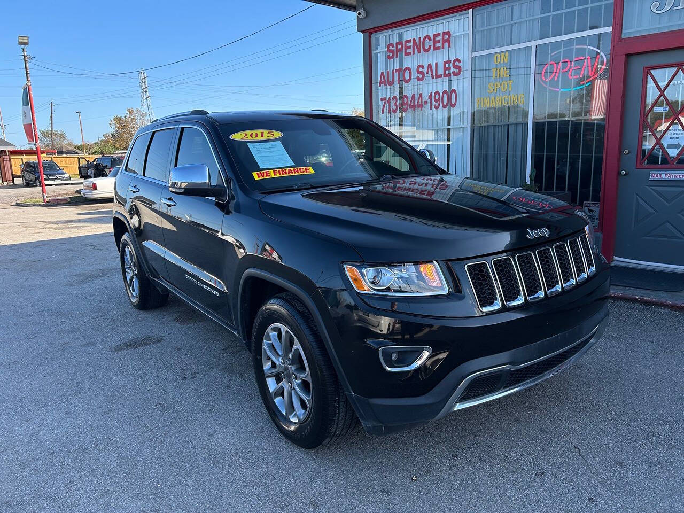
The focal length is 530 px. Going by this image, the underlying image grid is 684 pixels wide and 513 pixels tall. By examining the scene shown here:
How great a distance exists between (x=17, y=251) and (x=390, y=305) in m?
9.67

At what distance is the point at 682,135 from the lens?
570 centimetres

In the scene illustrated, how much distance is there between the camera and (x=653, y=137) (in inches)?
231

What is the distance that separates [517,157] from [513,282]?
5.27 metres

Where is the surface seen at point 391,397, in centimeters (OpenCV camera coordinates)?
(22, 64, 238)

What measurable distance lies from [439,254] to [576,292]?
2.93ft

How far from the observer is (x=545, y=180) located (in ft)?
23.0

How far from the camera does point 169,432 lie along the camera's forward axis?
3186 millimetres

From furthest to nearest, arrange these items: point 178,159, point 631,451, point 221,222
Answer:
point 178,159
point 221,222
point 631,451

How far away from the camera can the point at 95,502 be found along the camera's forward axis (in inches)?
102

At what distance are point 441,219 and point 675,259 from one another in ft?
15.0

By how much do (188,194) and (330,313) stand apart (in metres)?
1.54

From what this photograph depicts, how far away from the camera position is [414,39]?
27.0 feet

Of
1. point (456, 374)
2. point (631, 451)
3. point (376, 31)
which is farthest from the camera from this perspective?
point (376, 31)

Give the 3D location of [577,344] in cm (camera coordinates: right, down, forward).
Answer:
(123, 46, 275)

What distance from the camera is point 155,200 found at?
14.7 ft

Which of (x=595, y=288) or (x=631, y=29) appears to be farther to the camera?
(x=631, y=29)

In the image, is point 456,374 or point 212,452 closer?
point 456,374

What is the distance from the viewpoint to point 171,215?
412 centimetres

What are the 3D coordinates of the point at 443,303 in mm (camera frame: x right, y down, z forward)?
(449, 209, 2330)

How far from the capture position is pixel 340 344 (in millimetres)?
2426

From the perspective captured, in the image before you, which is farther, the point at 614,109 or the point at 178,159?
the point at 614,109

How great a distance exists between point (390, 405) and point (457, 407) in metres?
0.31
